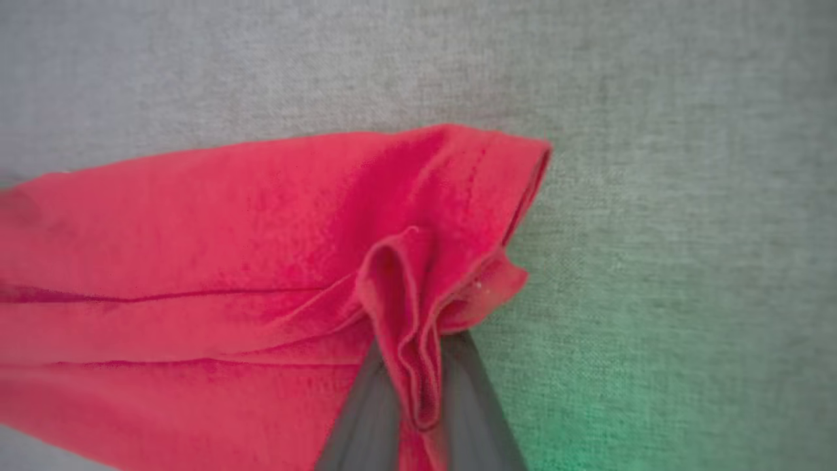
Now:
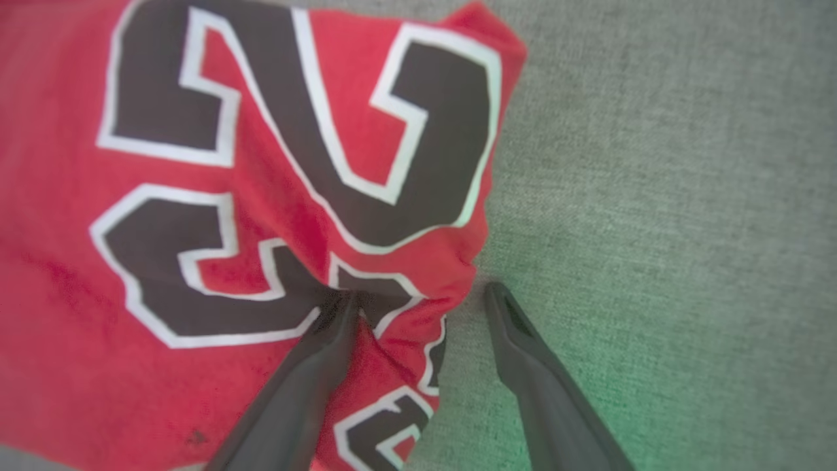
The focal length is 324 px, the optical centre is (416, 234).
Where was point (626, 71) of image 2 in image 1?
[606, 104]
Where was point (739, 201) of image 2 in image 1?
[755, 217]
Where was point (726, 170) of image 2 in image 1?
[734, 187]
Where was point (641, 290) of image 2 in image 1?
[664, 327]
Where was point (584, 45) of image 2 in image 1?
[558, 86]
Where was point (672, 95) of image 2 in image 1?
[660, 119]
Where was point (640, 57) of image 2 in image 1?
[619, 87]
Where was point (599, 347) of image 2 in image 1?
[631, 391]
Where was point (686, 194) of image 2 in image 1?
[694, 220]
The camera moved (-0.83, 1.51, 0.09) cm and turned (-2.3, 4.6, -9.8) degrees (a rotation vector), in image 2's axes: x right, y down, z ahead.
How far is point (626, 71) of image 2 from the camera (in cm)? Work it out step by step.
Same point in image 1: (606, 104)
Lens distortion: small
Corrected for the turn = (606, 104) rotated by (2.3, -4.6, 9.8) degrees = (595, 126)
Shift in y = 126 − 71 = 55 px
Pixels from centre = 126 − 234 = -108 px
Depth = (focal length × move down − pixels from centre × move ahead) ÷ shift = (324 × 1.51 − (-108) × 0.09) ÷ 55 = (489.24 − (-9.72)) ÷ 55 = 498.96 ÷ 55 = 9.1 cm
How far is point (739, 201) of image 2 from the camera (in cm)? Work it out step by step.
Same point in image 1: (755, 217)
Lens distortion: too large to triangulate
Depth by eye ≈ 8.3 cm
